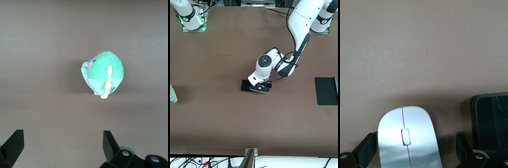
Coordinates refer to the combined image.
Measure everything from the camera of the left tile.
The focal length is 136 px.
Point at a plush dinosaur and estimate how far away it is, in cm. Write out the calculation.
Position in the image: (104, 73)
Opposite edges: (93, 58), (115, 89)
Span in pixels = √((115 - 93)² + (89 - 58)²) = 38 px
Physical span ≈ 10.5 cm
Depth = focal length · physical span / span in pixels = 136 · 10.5 / 38 = 37.6 cm
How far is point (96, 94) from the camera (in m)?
0.536
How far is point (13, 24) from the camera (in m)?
0.502
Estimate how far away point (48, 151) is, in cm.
59.4
